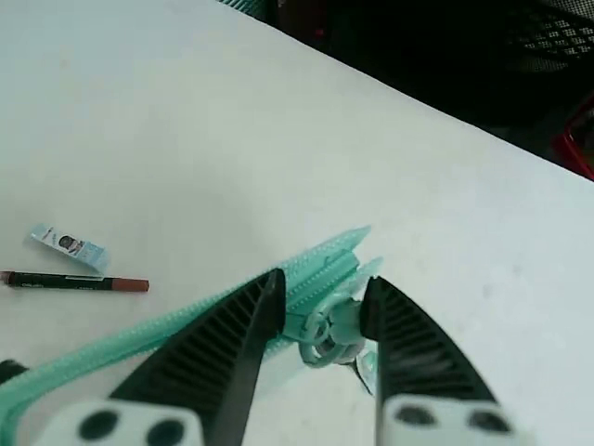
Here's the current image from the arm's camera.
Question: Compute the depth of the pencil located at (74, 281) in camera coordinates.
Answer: 11.6 in

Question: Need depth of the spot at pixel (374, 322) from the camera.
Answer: 4.9 in

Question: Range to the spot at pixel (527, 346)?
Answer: 12.7 in

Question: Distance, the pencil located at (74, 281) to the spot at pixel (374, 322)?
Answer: 9.9 in

